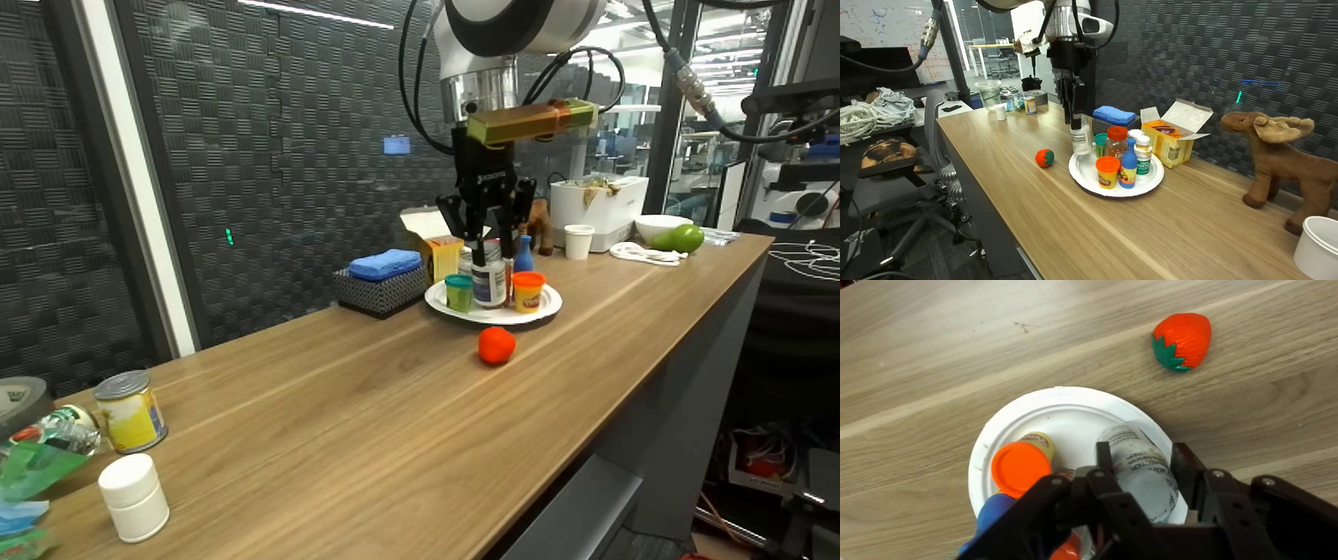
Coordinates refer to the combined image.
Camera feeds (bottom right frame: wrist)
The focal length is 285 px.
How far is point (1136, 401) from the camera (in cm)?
27.1
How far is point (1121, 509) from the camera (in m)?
0.094
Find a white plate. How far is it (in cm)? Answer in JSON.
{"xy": [1073, 396], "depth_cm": 25.4}
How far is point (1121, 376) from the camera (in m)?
0.266
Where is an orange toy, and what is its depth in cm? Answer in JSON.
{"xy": [1184, 340], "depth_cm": 21.2}
